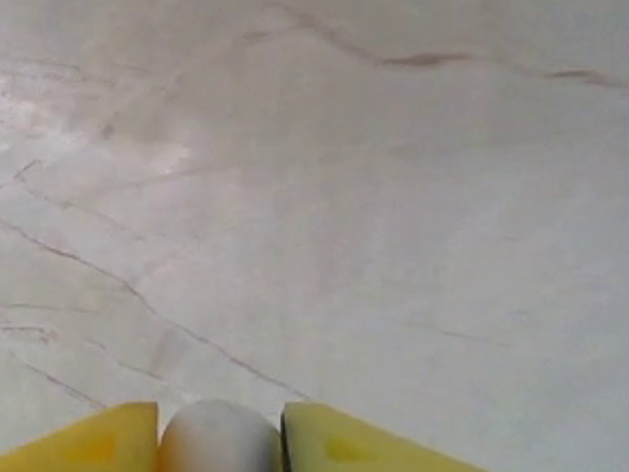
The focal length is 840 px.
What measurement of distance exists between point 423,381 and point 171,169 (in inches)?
2.38

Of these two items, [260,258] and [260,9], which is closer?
[260,9]

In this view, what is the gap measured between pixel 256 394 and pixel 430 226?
0.141ft

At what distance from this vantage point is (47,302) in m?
0.130

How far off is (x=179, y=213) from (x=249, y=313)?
0.022m

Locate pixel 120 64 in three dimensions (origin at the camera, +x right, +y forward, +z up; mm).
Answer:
(-26, 108, 23)

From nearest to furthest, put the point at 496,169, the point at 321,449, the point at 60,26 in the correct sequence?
1. the point at 321,449
2. the point at 60,26
3. the point at 496,169

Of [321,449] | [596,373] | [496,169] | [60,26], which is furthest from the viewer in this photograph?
[596,373]

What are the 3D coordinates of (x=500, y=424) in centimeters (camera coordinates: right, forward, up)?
(3.2, 15.8, -3.3)

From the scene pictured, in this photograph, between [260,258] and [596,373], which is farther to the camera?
[596,373]

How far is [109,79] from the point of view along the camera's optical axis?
11.0 centimetres

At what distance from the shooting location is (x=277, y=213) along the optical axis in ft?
0.413

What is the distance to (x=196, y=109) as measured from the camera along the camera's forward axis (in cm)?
11.4

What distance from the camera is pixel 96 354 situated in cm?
13.8

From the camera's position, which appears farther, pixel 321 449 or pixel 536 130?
pixel 536 130

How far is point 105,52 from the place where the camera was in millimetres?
107

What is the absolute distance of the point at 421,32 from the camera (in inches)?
4.41

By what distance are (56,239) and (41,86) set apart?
26 millimetres

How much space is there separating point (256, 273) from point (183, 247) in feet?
0.040

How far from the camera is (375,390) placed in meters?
0.150

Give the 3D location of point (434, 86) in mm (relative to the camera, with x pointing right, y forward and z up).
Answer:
(16, 117, 21)

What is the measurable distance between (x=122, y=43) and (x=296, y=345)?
6.0 centimetres

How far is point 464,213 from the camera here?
13.0cm
